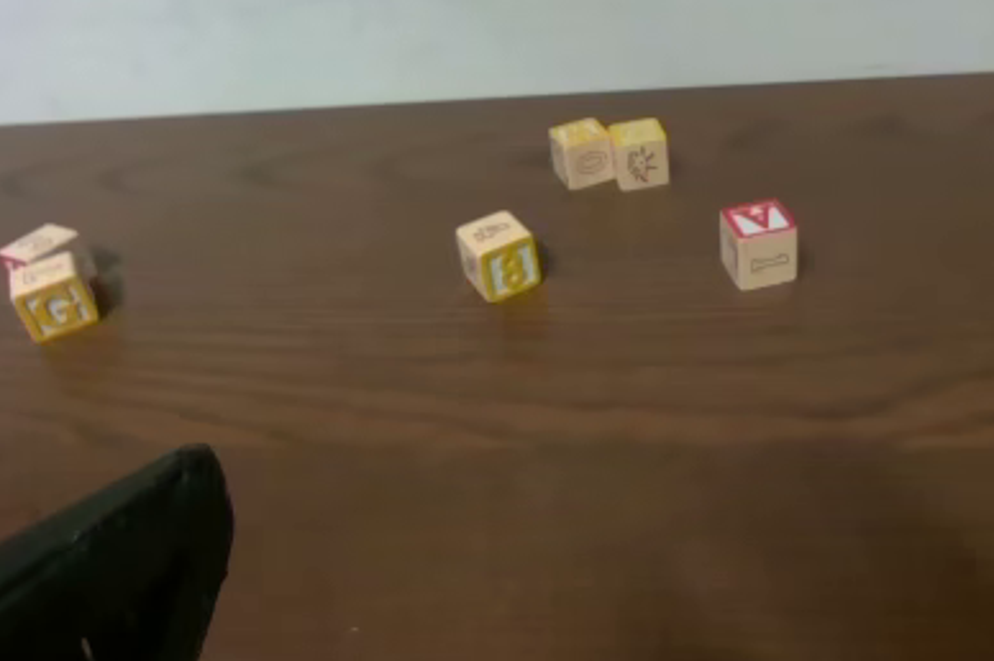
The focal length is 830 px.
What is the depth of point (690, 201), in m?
0.47
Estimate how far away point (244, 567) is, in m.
0.29
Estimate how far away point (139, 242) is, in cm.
49.5
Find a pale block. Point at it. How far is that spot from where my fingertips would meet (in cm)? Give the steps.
Where the fingertips would meet: pixel (621, 514), depth ≈ 9.5 cm
Pale block: pixel (52, 298), depth ≈ 41.3 cm
Forward = object depth − fingertip depth = 41.3 − 9.5 = 31.8 cm
Right of the fingertips ≈ -28.5 cm
Down from the fingertips ≈ 1.0 cm
Straight-line distance = √(forward² + right² + down²) = √(31.8² + (-28.5)² + 1.0²) = 42.7 cm
